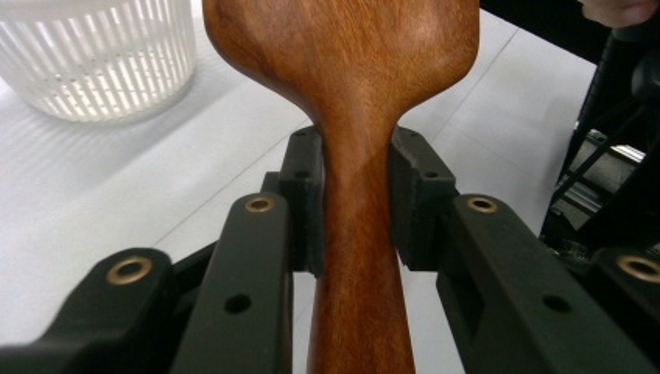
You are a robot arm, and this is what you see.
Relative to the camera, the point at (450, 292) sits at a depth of 7.5 centimetres.
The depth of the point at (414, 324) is 20.3 centimetres.
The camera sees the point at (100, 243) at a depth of 19.3 centimetres.
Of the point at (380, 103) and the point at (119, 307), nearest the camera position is the point at (119, 307).
